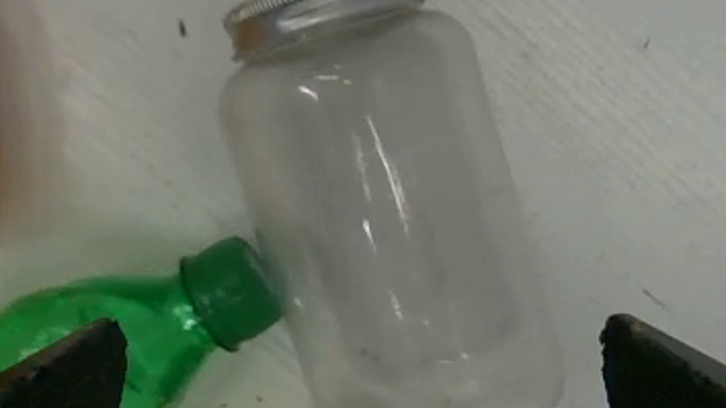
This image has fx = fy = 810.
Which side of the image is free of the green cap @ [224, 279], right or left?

right

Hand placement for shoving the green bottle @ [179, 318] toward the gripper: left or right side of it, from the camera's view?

left

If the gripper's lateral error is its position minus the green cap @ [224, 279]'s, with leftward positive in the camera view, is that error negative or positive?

negative

